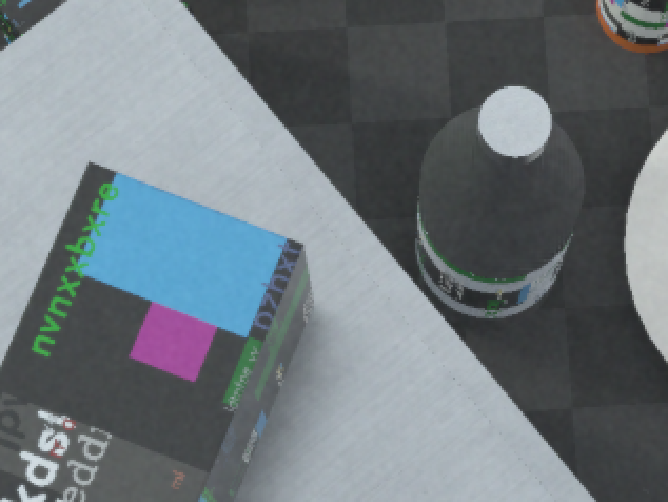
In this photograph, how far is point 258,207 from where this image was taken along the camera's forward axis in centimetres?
71.2

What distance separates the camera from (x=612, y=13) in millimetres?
1273

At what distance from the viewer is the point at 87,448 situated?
0.609m

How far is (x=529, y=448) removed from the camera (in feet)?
2.284

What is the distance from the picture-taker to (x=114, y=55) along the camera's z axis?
0.722 m

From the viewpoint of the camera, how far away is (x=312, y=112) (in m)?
1.304

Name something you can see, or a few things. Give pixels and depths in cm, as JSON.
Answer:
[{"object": "bottle", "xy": [496, 211], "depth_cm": 106.3}]

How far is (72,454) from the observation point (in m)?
0.609
